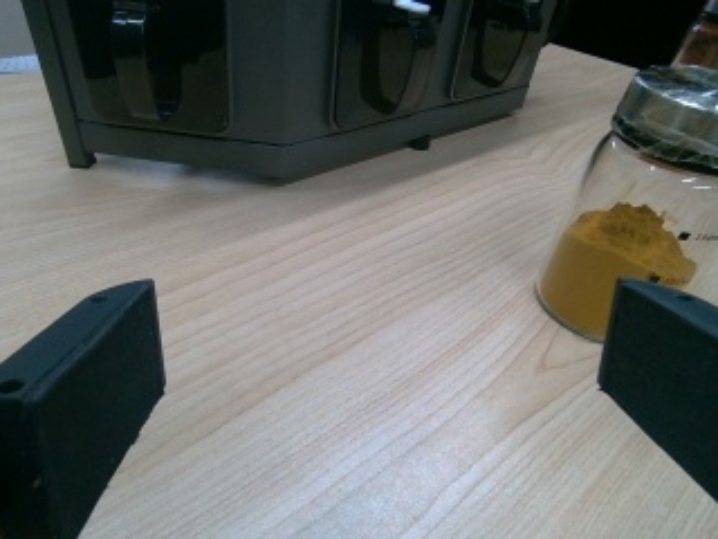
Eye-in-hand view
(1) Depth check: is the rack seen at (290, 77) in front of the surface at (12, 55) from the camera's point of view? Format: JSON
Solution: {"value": true}
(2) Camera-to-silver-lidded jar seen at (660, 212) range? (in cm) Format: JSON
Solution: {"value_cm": 20.1}
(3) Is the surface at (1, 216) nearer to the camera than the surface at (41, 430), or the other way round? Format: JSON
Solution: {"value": "surface at (41, 430)"}
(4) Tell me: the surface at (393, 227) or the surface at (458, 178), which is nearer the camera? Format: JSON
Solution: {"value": "surface at (393, 227)"}
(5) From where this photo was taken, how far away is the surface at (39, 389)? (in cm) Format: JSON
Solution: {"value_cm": 5.9}
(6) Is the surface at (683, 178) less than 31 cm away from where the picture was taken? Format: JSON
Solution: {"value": true}
